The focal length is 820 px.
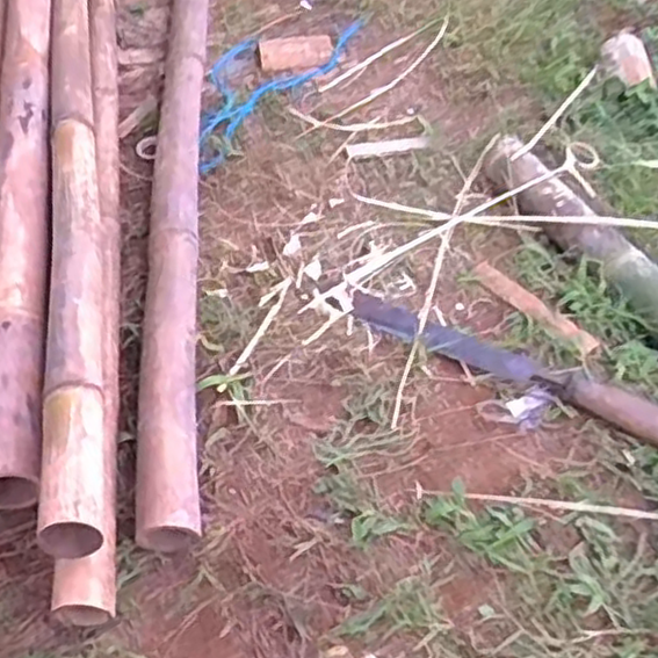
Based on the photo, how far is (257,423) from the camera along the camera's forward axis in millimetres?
976

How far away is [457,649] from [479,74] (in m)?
1.035

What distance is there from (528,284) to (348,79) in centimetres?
60.3

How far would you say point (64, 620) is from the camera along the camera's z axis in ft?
2.623

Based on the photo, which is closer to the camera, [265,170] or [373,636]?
[373,636]

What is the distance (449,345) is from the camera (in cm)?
103.6

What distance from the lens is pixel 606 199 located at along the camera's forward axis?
49.15 inches

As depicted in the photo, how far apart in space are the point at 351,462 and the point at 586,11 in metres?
1.125

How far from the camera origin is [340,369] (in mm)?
1046

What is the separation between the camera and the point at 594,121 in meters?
1.403

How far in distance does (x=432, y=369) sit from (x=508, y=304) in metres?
0.167

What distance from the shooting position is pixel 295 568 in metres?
0.852

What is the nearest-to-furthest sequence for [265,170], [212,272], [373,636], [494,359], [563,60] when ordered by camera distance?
[373,636], [494,359], [212,272], [265,170], [563,60]

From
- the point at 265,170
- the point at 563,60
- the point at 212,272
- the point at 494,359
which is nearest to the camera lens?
the point at 494,359

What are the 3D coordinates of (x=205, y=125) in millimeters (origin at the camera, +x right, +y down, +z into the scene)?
(-209, -340, 1361)

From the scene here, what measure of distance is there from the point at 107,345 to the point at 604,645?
0.627m

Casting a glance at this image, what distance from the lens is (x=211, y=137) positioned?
1349 millimetres

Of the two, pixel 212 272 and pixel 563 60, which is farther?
pixel 563 60

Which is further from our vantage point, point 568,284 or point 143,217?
point 143,217

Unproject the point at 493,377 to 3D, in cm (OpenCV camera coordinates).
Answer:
(19.8, 6.0, 102.7)

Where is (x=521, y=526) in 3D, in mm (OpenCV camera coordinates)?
(201, 209, 890)

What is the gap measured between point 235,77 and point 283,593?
3.323ft

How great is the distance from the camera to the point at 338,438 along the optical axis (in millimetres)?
963
